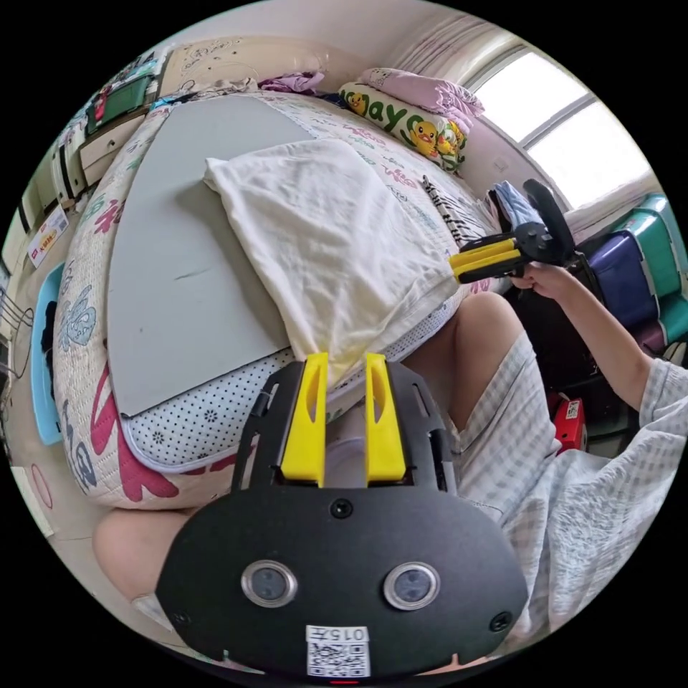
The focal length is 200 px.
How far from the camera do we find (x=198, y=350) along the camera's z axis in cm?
14.0

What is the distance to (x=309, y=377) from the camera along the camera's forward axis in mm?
100

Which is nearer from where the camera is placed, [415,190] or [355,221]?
[355,221]

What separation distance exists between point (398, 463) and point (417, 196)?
0.62 meters

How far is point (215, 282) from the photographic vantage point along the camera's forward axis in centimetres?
15.9

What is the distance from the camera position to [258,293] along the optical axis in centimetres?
17.6

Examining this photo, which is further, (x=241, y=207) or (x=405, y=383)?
(x=241, y=207)

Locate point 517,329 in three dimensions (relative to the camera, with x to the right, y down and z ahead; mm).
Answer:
(342, -42, 311)

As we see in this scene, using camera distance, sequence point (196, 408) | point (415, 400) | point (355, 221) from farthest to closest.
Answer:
point (355, 221), point (196, 408), point (415, 400)

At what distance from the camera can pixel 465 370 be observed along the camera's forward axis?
13.02 inches

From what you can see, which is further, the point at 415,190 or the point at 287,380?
the point at 415,190

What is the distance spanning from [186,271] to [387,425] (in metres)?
0.21

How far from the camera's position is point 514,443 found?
18.1 cm

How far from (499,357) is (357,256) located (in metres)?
0.29

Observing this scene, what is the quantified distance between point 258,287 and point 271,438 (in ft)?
0.50

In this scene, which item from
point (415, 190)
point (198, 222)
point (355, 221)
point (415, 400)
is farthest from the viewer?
point (415, 190)

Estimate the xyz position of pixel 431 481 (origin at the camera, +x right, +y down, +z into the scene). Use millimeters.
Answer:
(29, 44, 56)

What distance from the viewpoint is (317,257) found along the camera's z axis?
0.20 metres

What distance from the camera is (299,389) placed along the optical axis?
9.3 cm

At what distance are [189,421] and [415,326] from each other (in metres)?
0.28

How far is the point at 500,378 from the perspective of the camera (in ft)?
0.87

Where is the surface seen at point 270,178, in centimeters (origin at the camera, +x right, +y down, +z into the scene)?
(-9.7, -22.4, 19.2)

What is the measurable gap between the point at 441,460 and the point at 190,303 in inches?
8.18
